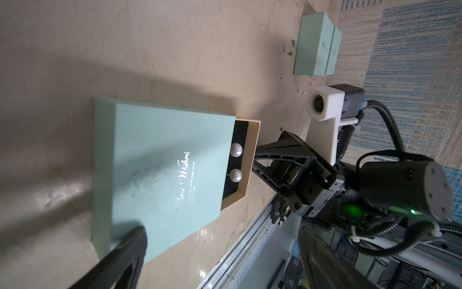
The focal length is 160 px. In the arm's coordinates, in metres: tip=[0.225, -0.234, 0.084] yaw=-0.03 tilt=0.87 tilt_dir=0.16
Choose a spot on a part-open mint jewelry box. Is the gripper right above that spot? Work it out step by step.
Part-open mint jewelry box: pixel (159, 160)
Going straight down, the gripper lands at: (189, 206)
Error right in the image ≈ -0.017 m
Error up in the image ≈ 0.041 m
Image right, in the arm's axes = (cos(yaw), sin(yaw)) = (cos(-0.03), sin(-0.03)) = (1.000, -0.030)
Image up, in the arm's axes = (-sin(yaw), cos(yaw)) = (0.030, 1.000)
Move = error right × image right + error up × image up = -0.017 × (1.000, -0.030) + 0.041 × (0.030, 1.000) = (-0.016, 0.042) m
New position = tip + move = (0.225, -0.234) + (-0.016, 0.042) = (0.209, -0.192) m
Length of the move = √((-0.016)² + 0.042²) = 0.045 m
Lined up (within 0.02 m)? 0.045 ≥ 0.02, so no
